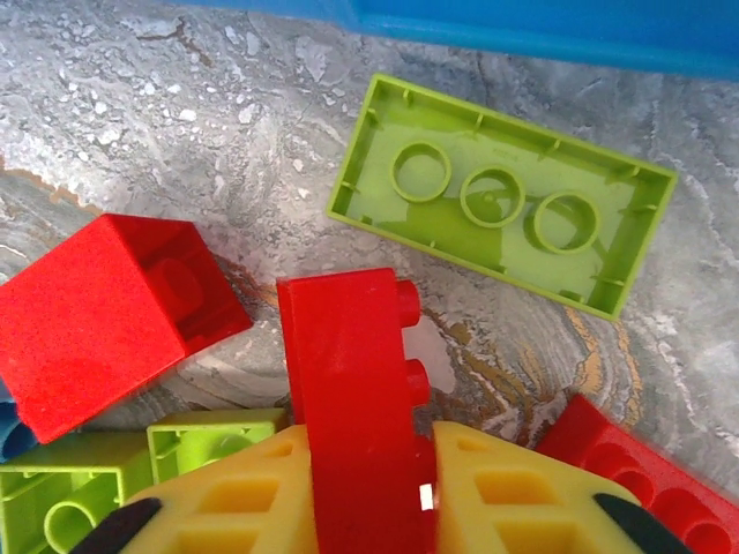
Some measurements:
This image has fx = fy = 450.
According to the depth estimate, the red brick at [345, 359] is 7.9 centimeters from the camera.
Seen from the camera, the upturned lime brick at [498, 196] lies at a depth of 9.8 centimeters.
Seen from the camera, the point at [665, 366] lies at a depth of 10.2 centimeters.
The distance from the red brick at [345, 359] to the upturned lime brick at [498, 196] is 4.9 centimeters.
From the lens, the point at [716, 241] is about 9.9 centimeters away.
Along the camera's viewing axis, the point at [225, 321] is 10.3 centimeters out.
